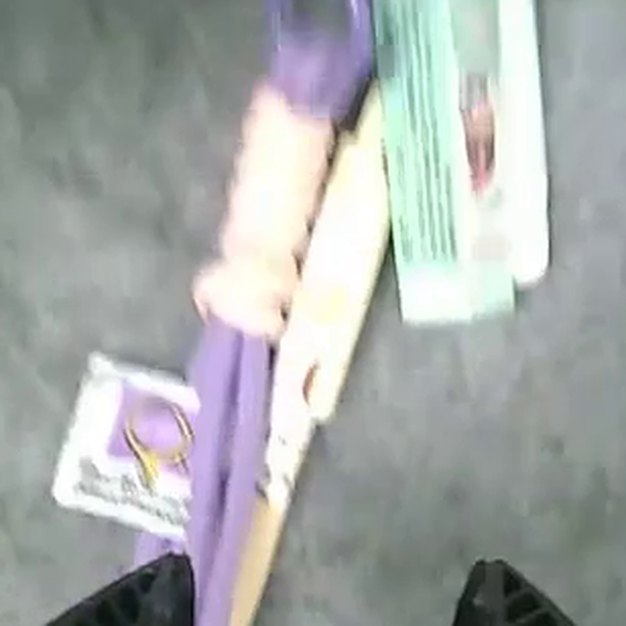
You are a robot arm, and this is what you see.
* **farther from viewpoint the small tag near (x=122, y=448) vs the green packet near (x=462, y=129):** the small tag
